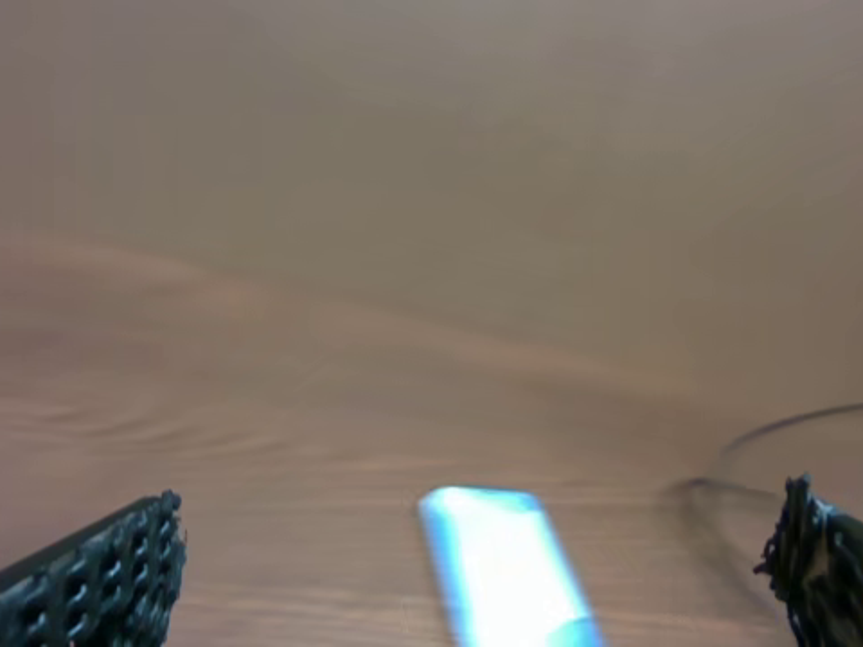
The phone seen at (513, 592), left of the hand or right of it? Answer in a sentence.
In the photo, the phone seen at (513, 592) is found to the right of the gripper.

Compute the up-down displacement of the phone seen at (513, 592) from the gripper's pointing axis in the gripper frame. Answer in a sentence.
To bring the jaws onto the phone seen at (513, 592) vertically in the wrist view, the gripper should travel 249 millimetres down.

How far ahead of your fingertips is the phone seen at (513, 592), counting only the way the gripper faces? Answer in a sentence.
Looking down the gripper's axis, the fingertips are behind the phone seen at (513, 592) by 191 millimetres.

